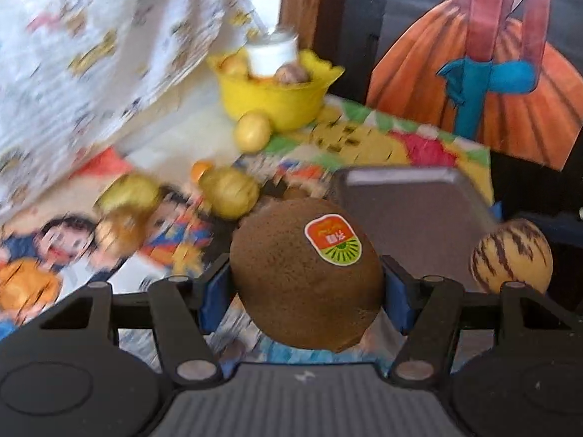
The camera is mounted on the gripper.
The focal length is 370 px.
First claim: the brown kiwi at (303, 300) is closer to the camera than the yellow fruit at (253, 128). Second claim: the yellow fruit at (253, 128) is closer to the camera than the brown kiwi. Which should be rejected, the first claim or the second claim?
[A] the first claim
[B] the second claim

B

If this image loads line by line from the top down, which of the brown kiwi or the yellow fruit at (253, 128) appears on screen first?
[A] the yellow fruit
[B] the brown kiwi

A

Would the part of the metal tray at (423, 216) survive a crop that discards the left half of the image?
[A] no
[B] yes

B

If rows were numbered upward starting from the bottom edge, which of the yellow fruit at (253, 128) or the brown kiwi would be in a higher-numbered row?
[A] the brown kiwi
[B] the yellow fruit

B

